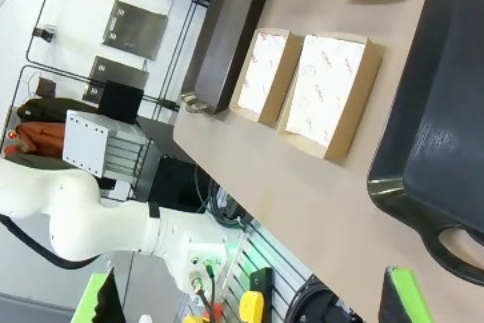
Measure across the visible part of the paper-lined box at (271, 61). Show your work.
Real span ~ 14.6 cm
Endpoints: (251, 119), (282, 31)
Span in the image = sqrt((282 - 251)**2 + (119 - 31)**2) = 93 px
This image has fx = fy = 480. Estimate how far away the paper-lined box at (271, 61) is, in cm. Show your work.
Distance = focal length * real span / span in the image = 480 * 14.6 / 93 = 75.4 cm
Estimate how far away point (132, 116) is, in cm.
250.5
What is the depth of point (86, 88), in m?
4.08
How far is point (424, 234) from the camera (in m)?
0.37
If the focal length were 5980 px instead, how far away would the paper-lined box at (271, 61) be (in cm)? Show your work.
Distance = focal length * real span / span in the image = 5980 * 14.6 / 93 = 938.8 cm
